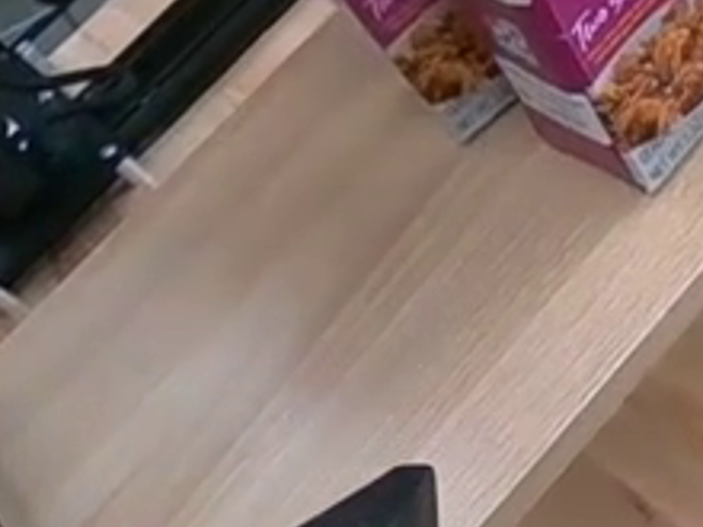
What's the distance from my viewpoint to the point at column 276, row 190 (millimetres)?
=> 348
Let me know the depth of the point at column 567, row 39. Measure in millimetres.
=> 225
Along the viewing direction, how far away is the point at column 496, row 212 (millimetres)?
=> 289
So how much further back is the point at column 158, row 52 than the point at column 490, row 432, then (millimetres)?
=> 482
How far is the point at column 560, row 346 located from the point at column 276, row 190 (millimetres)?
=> 129
